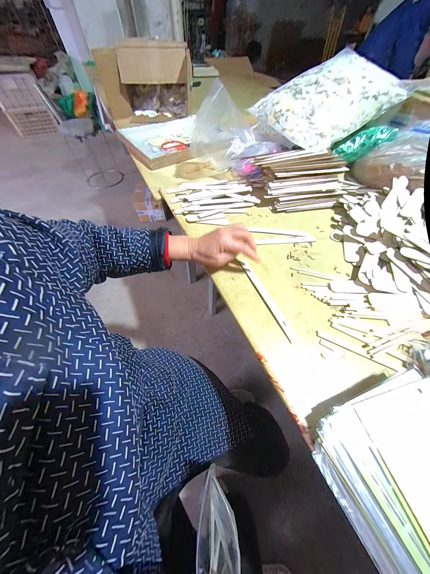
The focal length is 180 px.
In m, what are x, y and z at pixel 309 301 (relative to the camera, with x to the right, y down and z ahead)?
(0.190, 0.029, 0.363)

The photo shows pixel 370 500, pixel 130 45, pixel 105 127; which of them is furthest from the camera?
pixel 105 127

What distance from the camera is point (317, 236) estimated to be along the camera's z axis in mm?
466

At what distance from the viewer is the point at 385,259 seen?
1.287 ft

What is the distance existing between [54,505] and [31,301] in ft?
0.496

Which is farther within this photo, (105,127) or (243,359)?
(105,127)

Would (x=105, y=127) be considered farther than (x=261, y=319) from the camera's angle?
Yes

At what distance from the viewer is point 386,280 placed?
36.6cm

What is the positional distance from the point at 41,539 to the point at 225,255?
0.352 meters

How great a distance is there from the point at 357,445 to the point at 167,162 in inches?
32.79

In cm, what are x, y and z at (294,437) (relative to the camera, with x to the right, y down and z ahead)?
(37.1, 70.2, 84.3)

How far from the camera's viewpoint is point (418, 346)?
0.311 m

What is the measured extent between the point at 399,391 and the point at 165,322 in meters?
1.002

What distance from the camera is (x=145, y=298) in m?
1.171

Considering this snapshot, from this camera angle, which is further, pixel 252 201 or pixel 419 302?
pixel 252 201

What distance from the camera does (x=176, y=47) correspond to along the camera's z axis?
73.8 centimetres

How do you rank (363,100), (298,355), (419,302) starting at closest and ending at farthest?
(298,355) → (419,302) → (363,100)

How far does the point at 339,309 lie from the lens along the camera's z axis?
351mm

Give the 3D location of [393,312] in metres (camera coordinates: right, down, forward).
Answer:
(0.336, 0.048, 0.341)

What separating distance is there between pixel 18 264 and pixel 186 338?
930 millimetres

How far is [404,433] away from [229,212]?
1.680 ft

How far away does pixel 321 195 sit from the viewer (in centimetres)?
50.3

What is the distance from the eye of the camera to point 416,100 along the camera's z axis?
57.6 cm
